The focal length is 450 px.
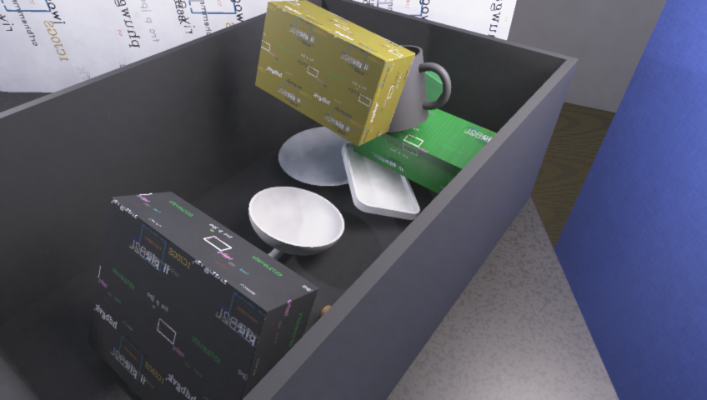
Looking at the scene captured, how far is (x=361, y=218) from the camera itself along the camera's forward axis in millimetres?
633

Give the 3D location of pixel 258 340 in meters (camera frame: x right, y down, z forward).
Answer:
(-0.068, 0.102, 0.323)

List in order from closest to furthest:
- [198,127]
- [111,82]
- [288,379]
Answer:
[288,379], [111,82], [198,127]

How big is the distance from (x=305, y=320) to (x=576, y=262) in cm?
94.4

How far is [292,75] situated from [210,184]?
0.826 ft

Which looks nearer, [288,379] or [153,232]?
[288,379]

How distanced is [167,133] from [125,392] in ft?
1.004

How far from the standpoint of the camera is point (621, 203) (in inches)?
36.34

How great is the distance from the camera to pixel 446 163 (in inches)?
22.20

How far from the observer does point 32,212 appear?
477 mm

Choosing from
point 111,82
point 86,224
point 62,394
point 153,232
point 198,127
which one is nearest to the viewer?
point 153,232

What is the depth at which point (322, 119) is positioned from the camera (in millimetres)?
502

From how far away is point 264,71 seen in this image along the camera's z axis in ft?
1.717

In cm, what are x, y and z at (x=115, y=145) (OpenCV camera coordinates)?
(-27.8, -6.4, 52.2)

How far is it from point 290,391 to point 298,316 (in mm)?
120

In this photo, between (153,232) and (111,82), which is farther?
(111,82)

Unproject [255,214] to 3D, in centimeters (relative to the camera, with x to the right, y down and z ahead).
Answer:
(-12.3, 1.8, 56.2)

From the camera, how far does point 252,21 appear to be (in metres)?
0.609

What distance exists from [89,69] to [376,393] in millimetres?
833

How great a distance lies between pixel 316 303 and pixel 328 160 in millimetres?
277

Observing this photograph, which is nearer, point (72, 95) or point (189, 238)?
point (189, 238)

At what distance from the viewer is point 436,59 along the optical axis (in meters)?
0.631

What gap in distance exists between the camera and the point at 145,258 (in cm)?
38.5
